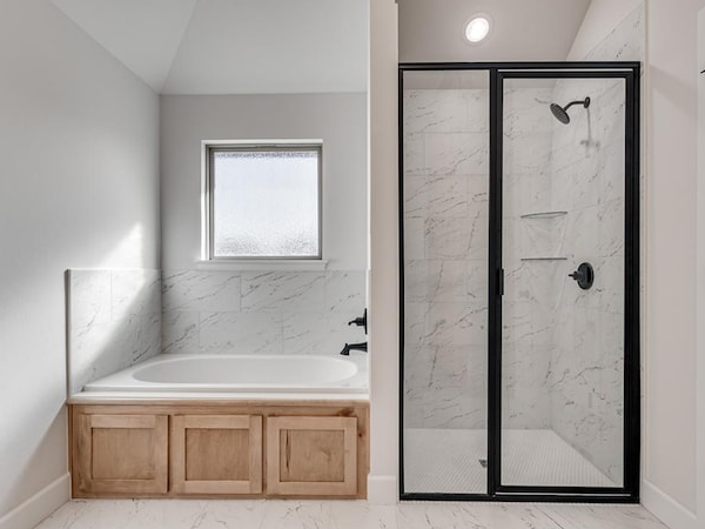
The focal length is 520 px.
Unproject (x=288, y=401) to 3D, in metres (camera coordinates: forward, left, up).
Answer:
(2.37, 0.29, -0.63)

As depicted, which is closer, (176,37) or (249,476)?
(249,476)

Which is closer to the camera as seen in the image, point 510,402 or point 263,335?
point 510,402

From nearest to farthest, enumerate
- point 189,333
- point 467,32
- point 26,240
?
point 26,240 → point 467,32 → point 189,333

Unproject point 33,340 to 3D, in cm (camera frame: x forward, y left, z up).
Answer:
(219, 136, -32)

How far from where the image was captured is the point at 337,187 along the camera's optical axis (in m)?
3.43

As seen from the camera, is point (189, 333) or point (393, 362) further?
point (189, 333)

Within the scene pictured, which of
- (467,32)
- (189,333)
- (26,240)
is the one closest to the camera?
(26,240)

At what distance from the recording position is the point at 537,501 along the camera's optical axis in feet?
7.75

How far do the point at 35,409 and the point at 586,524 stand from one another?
2.38m

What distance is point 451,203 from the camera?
240cm

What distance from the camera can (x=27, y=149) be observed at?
2162mm

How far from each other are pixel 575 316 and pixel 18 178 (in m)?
2.47

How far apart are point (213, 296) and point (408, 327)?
62.3 inches

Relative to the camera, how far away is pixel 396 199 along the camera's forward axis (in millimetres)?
2325

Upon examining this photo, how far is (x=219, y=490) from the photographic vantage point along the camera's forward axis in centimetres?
238

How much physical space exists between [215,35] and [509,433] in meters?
2.78

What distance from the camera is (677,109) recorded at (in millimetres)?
2081

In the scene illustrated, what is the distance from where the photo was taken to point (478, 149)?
2384mm

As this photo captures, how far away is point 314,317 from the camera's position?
343 centimetres

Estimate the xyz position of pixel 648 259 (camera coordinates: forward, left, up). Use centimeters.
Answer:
(228, -130, 2)

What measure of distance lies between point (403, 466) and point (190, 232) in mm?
2070

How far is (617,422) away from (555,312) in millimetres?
583
